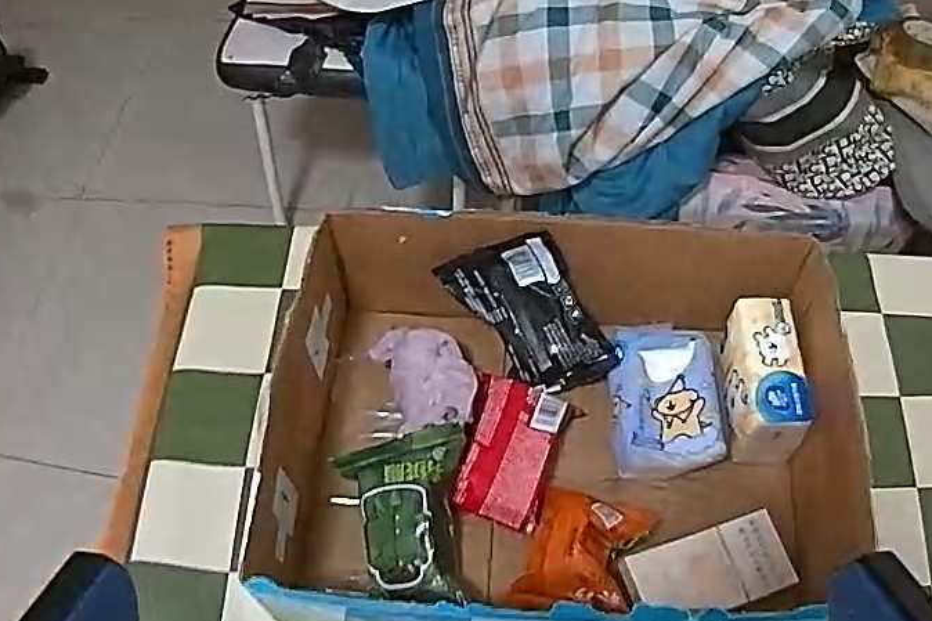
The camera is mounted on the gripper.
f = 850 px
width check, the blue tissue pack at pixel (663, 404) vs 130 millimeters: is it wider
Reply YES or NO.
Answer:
NO
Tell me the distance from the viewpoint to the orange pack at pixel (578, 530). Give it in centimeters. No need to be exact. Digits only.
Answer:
47
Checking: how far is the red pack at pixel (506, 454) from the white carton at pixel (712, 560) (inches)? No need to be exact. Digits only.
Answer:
6
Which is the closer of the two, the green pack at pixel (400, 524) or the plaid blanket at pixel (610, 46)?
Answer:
green pack
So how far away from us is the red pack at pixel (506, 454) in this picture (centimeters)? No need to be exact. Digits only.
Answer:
52
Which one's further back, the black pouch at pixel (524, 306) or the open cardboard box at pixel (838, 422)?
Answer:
black pouch
